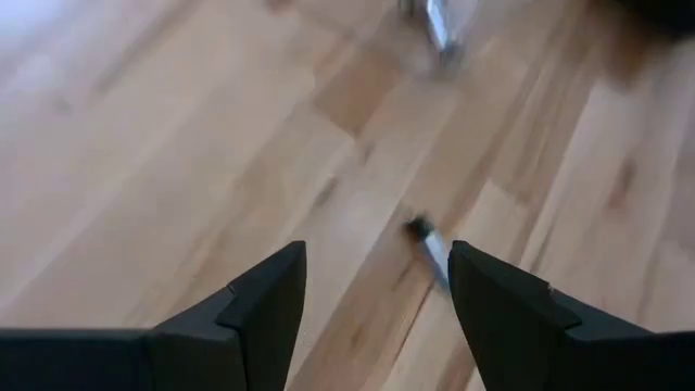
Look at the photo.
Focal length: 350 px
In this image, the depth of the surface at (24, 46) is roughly 0.197m.
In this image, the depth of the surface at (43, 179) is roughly 0.183m.
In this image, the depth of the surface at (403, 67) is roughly 0.250m.
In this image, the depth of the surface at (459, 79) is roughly 0.258m.
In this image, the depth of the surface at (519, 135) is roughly 0.256m.
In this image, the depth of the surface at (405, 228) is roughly 0.219m.
